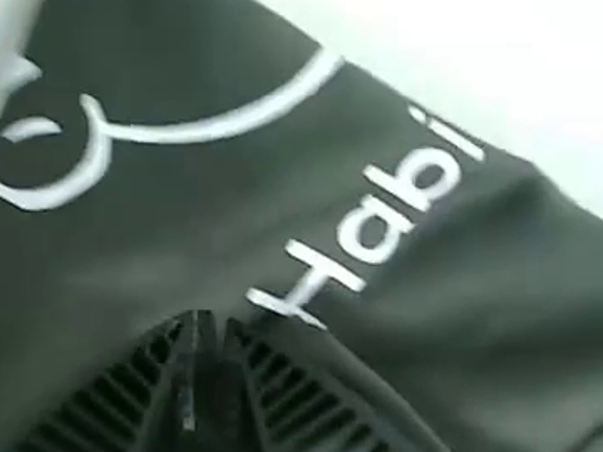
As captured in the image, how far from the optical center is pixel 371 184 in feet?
0.51

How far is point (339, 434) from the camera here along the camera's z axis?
10.0cm

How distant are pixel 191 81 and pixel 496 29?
6.8 centimetres

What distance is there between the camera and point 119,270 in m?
0.15

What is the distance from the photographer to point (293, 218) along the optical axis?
0.506ft

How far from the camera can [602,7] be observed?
169mm

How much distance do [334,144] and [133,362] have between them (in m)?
0.06

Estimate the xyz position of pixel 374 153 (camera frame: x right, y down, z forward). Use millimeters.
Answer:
(15, -15, 156)

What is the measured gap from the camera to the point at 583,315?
0.16 metres

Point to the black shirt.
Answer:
(89, 215)

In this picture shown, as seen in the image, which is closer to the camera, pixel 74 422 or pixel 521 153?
pixel 74 422

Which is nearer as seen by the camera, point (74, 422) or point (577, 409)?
point (74, 422)

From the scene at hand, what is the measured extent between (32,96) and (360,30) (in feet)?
0.23

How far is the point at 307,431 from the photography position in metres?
0.10

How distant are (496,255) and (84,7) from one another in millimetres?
98

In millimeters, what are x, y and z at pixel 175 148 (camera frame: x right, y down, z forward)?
(-25, -16, 149)

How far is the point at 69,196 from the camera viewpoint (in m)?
0.15
